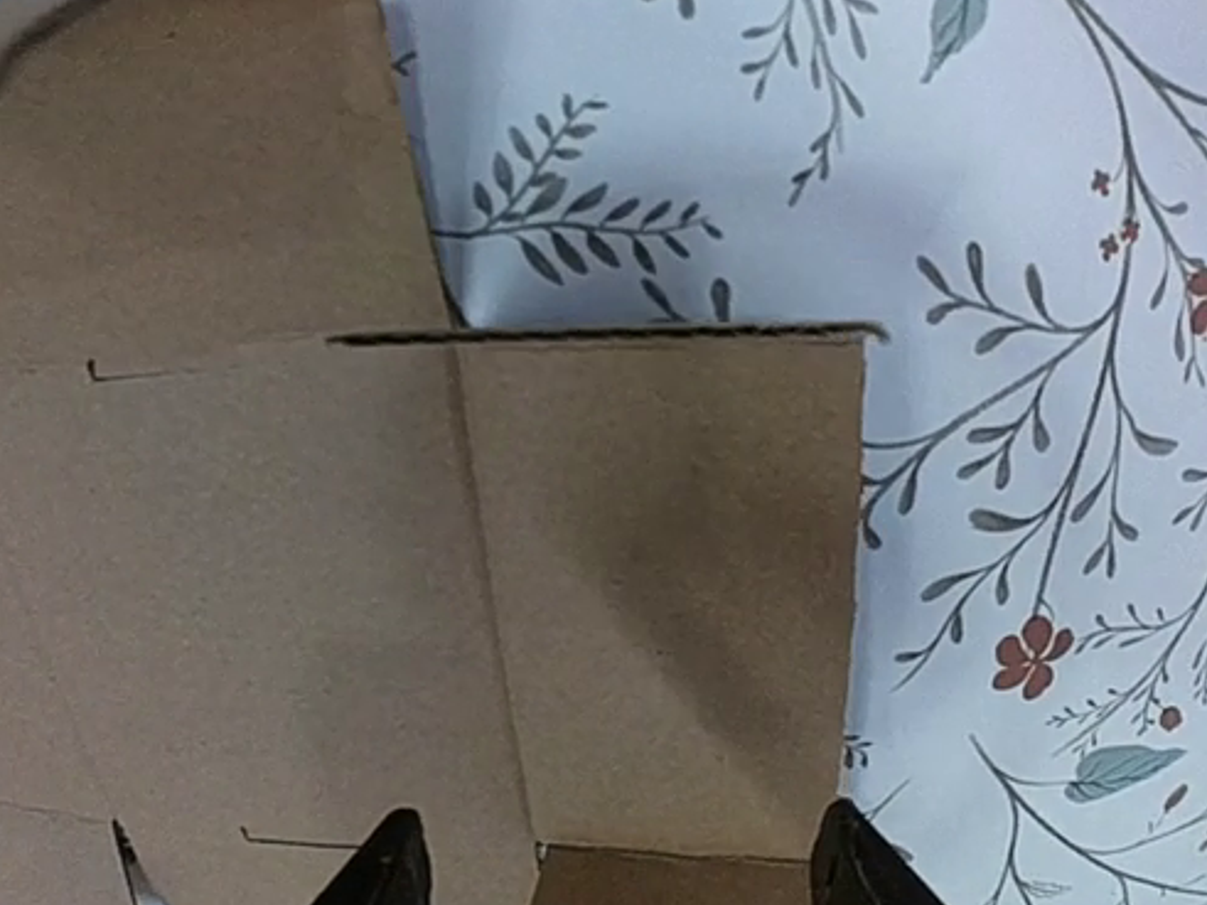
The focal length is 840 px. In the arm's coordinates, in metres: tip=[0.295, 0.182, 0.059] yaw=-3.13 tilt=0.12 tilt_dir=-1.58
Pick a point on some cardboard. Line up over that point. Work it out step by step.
Cardboard: at (244, 557)
Going straight down, the gripper lands at: (616, 636)
Gap right in the picture ~ -0.065 m
Gap up in the picture ~ 0.015 m
Picture right, in the arm's axes = (cos(yaw), sin(yaw)) = (cos(-3.13), sin(-3.13)) = (-1.000, -0.012)
Picture up, in the arm's axes = (-sin(yaw), cos(yaw)) = (0.012, -1.000)
Move = gap right * picture right + gap up * picture up = -0.065 * (-1.000, -0.012) + 0.015 * (0.012, -1.000) = (0.065, -0.014) m
New position = tip + move = (0.295, 0.182) + (0.065, -0.014) = (0.360, 0.168) m
Distance to move = sqrt(0.065**2 + (-0.014)**2) = 0.066 m
Already lined up (within 0.02 m)? 0.066 >= 0.02, so no
